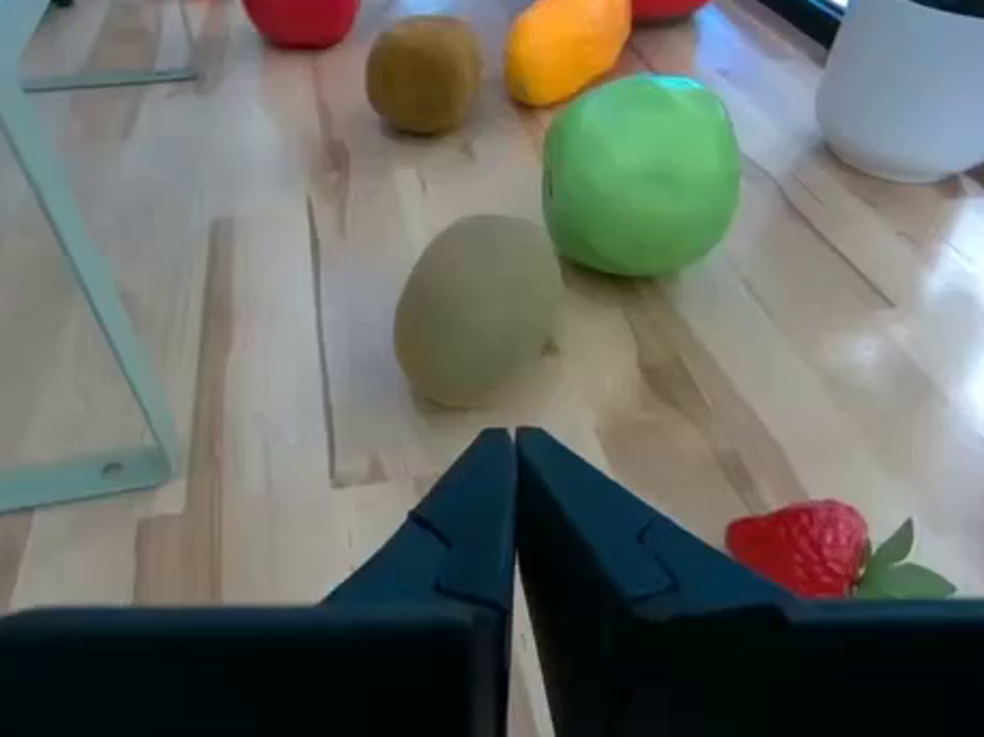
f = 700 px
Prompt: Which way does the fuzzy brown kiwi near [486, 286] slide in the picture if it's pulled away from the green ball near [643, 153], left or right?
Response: left

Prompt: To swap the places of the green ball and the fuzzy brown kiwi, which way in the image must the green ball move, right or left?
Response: left

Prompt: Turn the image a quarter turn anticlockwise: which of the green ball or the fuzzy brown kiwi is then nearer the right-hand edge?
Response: the fuzzy brown kiwi

